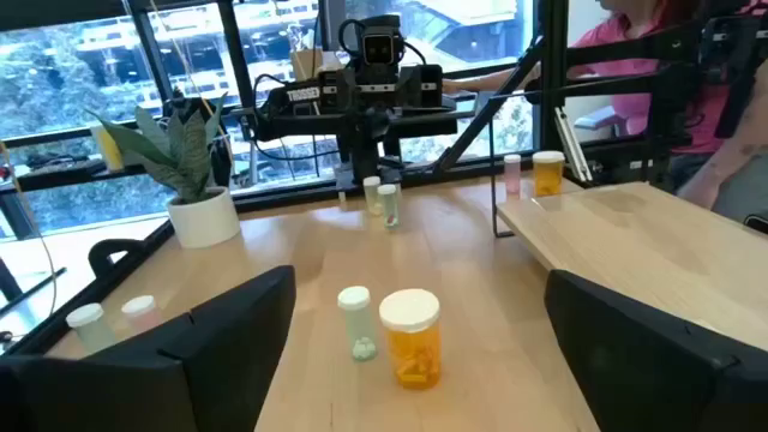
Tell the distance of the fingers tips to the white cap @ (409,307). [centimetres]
19.2 cm

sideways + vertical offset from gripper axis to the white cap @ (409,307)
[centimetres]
0.6 cm right and 10.8 cm down

